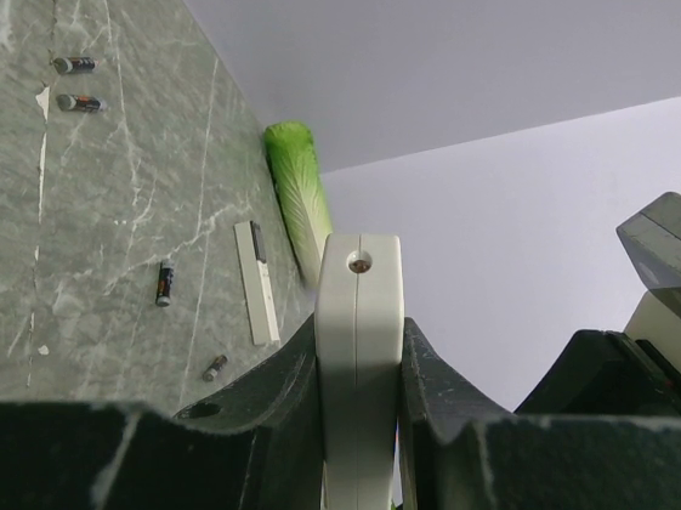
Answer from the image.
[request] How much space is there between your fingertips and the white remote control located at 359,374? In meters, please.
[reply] Around 0.038 m, I'd say.
